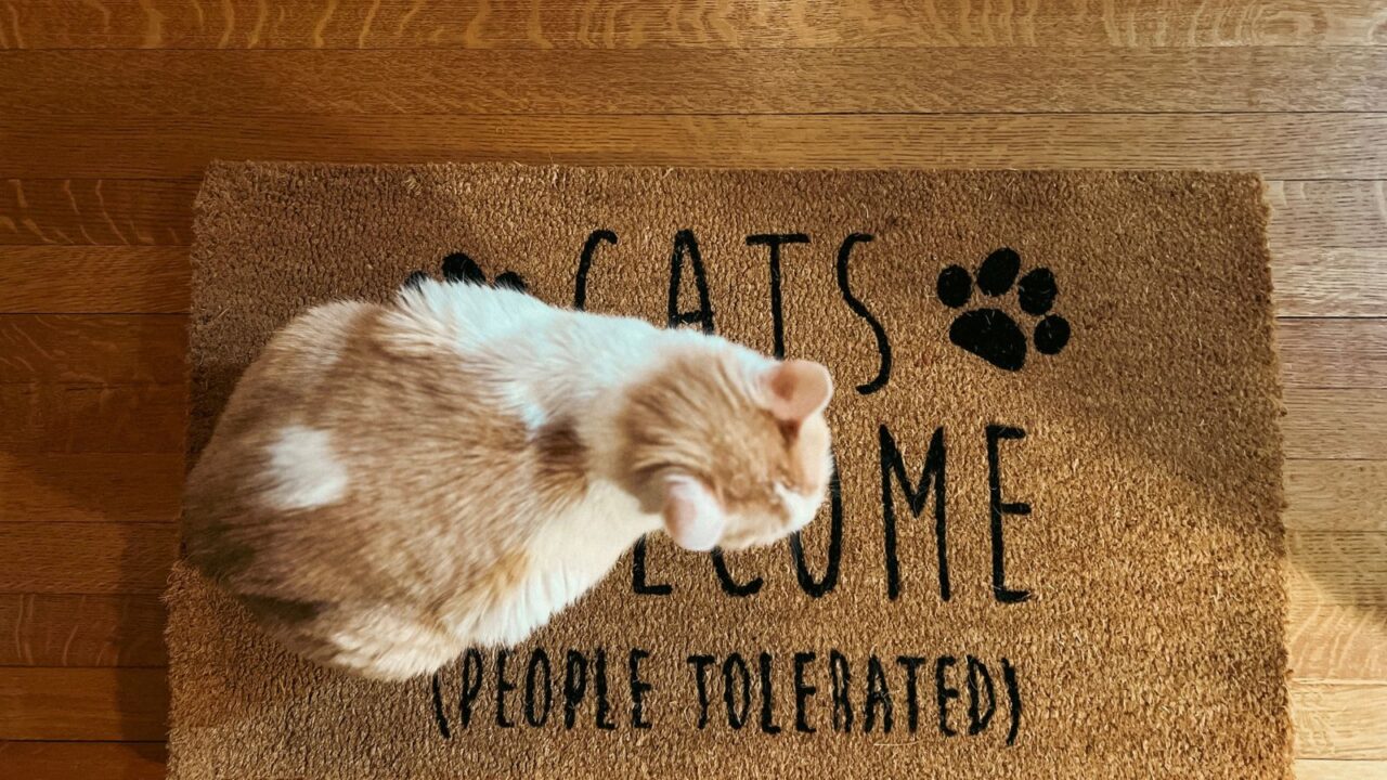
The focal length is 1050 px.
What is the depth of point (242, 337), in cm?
77.4
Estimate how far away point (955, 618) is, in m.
0.748
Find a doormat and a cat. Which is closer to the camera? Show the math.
Doormat: pixel (934, 531), depth ≈ 75.5 cm
Cat: pixel (483, 467), depth ≈ 56.5 cm
Depths: 56.5 < 75.5
Answer: cat
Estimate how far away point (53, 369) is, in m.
0.798
